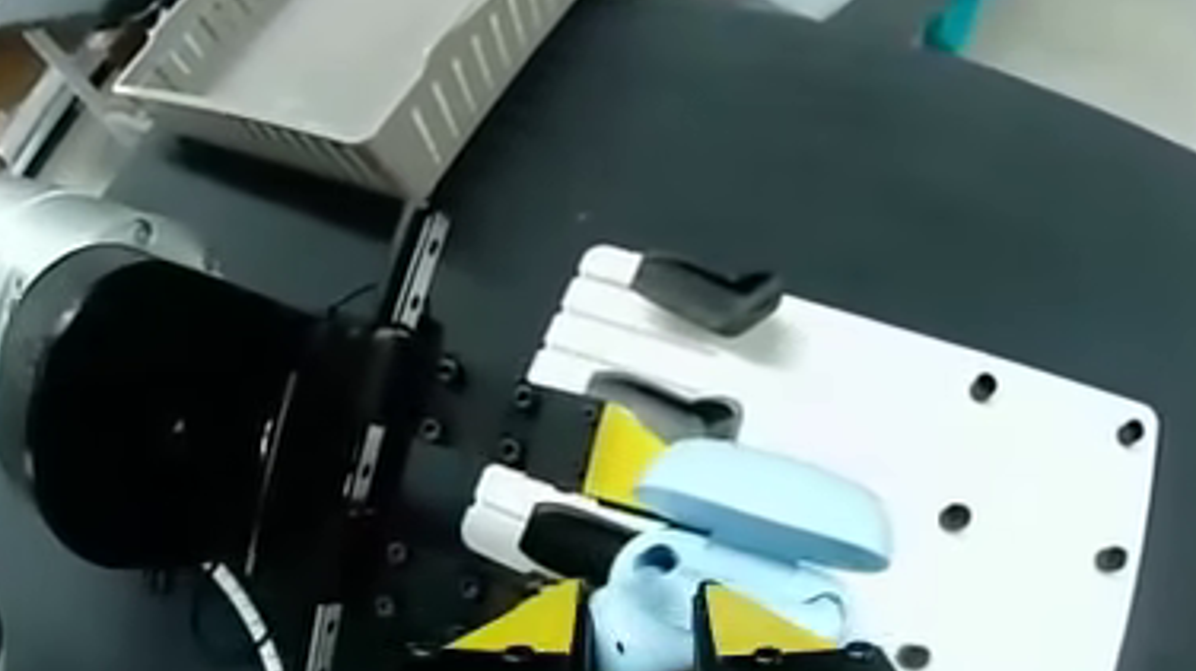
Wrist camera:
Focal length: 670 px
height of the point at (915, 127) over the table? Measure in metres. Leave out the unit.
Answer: 0.000
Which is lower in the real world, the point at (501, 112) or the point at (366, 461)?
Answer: point at (501, 112)
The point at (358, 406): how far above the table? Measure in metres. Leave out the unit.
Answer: 0.159
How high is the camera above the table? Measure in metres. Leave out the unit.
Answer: 0.288
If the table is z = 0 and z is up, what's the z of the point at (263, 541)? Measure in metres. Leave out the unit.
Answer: 0.151
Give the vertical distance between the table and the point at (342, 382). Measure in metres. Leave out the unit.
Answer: 0.161
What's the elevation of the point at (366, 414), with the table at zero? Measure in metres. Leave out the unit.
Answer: 0.158
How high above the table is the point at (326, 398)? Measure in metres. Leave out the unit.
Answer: 0.159
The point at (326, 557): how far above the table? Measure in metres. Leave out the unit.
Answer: 0.148
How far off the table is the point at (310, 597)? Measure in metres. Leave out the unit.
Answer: 0.144
